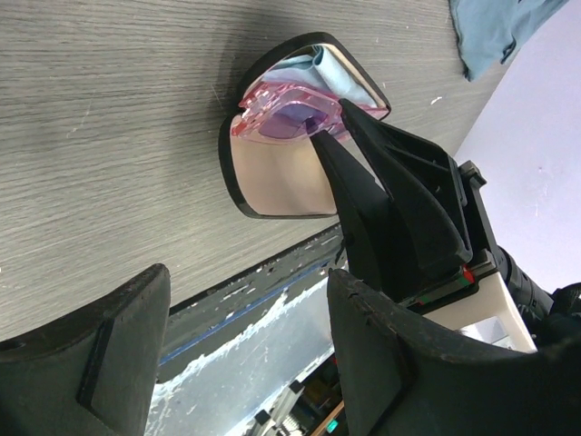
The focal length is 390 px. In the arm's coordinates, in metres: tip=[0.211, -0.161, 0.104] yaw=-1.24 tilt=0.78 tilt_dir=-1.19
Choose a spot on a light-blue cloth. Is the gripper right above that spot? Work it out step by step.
Light-blue cloth: at (316, 70)
Going straight down, the gripper lands at: (115, 157)
Error right in the image: about 0.117 m
Error up in the image: about 0.015 m
Image right, in the arm's axes = (cos(yaw), sin(yaw)) = (cos(-1.24), sin(-1.24)) = (0.325, -0.946)
Image up, in the arm's axes = (-sin(yaw), cos(yaw)) = (0.946, 0.325)
Move = error right * image right + error up * image up = 0.117 * (0.325, -0.946) + 0.015 * (0.946, 0.325) = (0.052, -0.106) m
Target = tip + move = (0.211, -0.161) + (0.052, -0.106) = (0.263, -0.267) m
Distance to move = sqrt(0.052^2 + (-0.106)^2) = 0.118 m
Lined up (within 0.02 m)? 0.118 >= 0.02, so no
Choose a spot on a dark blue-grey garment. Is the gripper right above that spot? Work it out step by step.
Dark blue-grey garment: at (495, 23)
Going straight down, the gripper lands at: (115, 157)
Error right in the image: about 0.440 m
Error up in the image: about -0.048 m (as if seen from straight overhead; perspective puts the point's pixel above the landing spot)
Image right, in the arm's axes = (cos(yaw), sin(yaw)) = (cos(-1.24), sin(-1.24)) = (0.325, -0.946)
Image up, in the arm's axes = (-sin(yaw), cos(yaw)) = (0.946, 0.325)
Move = error right * image right + error up * image up = 0.440 * (0.325, -0.946) + (-0.048) * (0.946, 0.325) = (0.098, -0.432) m
Target = tip + move = (0.211, -0.161) + (0.098, -0.432) = (0.309, -0.593) m
Distance to move = sqrt(0.098^2 + (-0.432)^2) = 0.443 m
Lined up (within 0.02 m)? 0.443 >= 0.02, so no
